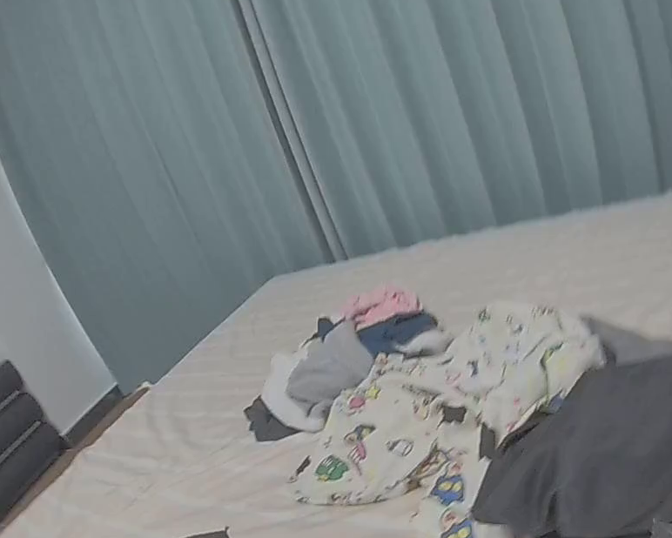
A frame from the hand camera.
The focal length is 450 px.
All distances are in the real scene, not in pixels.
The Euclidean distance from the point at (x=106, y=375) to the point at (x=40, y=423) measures 1.6 ft.
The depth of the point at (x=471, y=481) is 1.4 ft.
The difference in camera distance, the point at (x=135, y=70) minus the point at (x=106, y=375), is -2.3 ft.
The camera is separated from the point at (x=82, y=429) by 7.4 ft.
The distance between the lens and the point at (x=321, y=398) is 2.3 ft.
